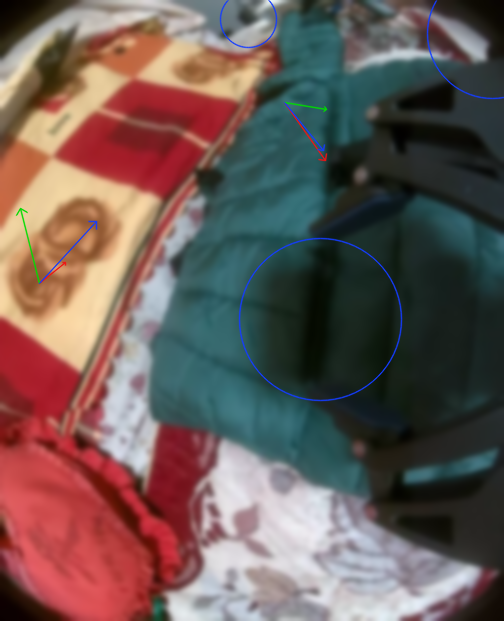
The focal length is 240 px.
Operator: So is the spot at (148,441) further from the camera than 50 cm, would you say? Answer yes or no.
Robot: No
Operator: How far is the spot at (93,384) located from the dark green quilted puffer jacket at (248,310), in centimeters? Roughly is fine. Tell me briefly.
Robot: approx 26 cm
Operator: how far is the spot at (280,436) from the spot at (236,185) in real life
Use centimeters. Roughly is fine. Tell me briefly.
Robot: That's roughly 22 cm.
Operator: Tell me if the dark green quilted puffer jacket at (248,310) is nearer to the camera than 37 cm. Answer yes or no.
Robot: Yes
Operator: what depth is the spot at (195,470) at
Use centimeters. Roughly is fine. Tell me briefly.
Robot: Its depth is about 24 cm.
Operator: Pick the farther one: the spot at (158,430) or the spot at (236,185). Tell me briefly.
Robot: The spot at (158,430) sits farther back.
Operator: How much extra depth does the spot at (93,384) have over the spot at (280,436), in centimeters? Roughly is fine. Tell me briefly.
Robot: 13 cm behind.
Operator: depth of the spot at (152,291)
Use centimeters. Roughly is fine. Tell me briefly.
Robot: Depth: 31 cm.
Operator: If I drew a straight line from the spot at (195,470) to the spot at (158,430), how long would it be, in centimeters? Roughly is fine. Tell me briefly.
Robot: About 9 cm, straight-line.
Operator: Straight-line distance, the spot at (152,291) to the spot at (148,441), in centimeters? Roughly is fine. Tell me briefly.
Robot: My estimate is 22 cm.
